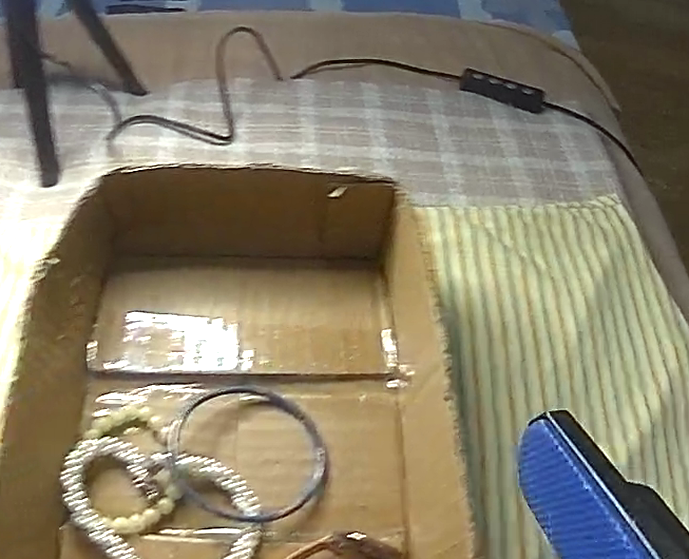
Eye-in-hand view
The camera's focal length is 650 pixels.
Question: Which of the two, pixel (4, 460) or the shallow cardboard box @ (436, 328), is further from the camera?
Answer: shallow cardboard box @ (436, 328)

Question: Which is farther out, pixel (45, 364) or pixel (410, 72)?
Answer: pixel (410, 72)

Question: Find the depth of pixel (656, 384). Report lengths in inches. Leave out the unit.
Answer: 13.2

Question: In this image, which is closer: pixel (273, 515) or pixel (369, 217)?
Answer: pixel (273, 515)

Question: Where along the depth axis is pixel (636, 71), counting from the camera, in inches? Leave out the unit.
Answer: 47.0

